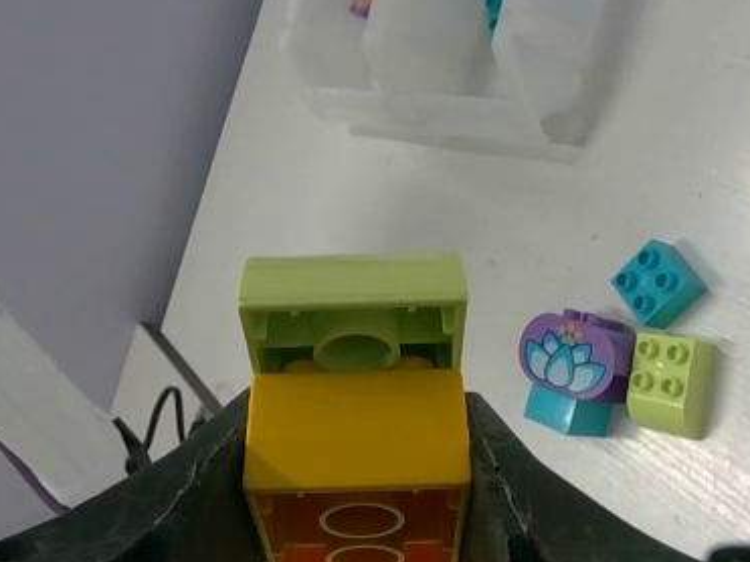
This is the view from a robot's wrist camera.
Input: Find the true width of the lime green brick at (x=672, y=377). No need to be exact. Tell me briefly.
Output: 4 centimeters or so.
